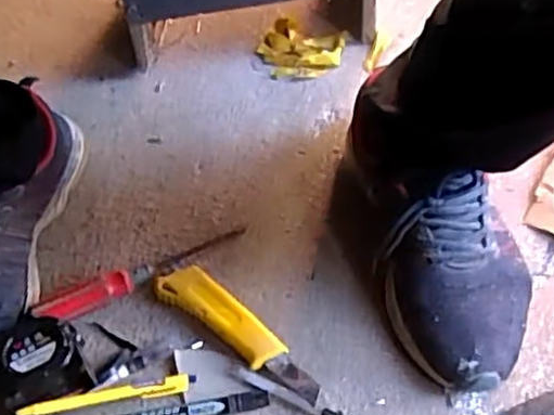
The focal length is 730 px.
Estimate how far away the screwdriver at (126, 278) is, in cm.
63.6
